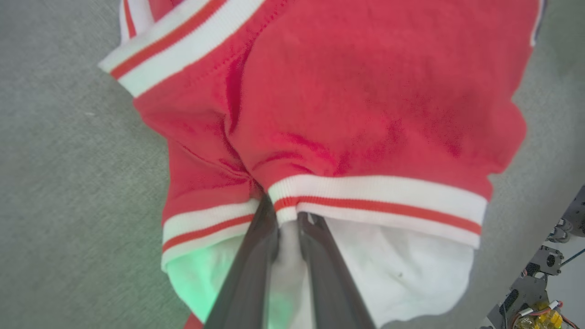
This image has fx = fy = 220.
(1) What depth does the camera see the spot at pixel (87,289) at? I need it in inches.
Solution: 4.0 in
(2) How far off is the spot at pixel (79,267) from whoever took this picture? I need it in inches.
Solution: 4.0 in
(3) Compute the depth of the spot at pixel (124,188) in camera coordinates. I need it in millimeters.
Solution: 105 mm
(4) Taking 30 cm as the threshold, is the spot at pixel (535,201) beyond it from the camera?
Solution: no
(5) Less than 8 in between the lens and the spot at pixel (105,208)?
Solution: yes
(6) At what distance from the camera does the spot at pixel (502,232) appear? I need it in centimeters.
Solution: 14.8 cm
